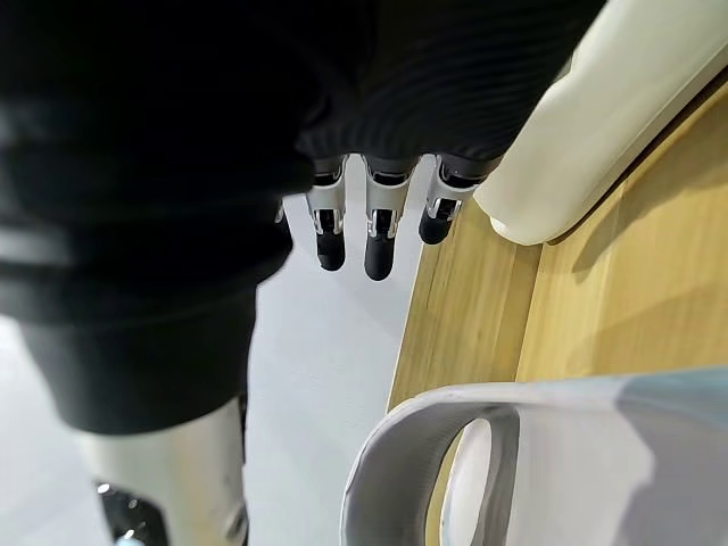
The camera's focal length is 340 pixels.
Which is further off, the surface at (x=606, y=463) or the surface at (x=629, y=18)?
(1) the surface at (x=629, y=18)
(2) the surface at (x=606, y=463)
(1)

Which is further off, the surface at (x=555, y=521) or the surface at (x=313, y=449)?
(1) the surface at (x=555, y=521)
(2) the surface at (x=313, y=449)
(2)

Which is further off, the surface at (x=601, y=255) or the surface at (x=687, y=524)?
(1) the surface at (x=601, y=255)
(2) the surface at (x=687, y=524)
(1)

What's the length of the vector from the surface at (x=606, y=463) to the surface at (x=601, y=255)?
(1) 3.5 inches
(2) 2.4 inches
(1)

How far away from the viewer does the surface at (x=579, y=387) sit?
(1) 4.9 inches
(2) 2.4 inches
(2)

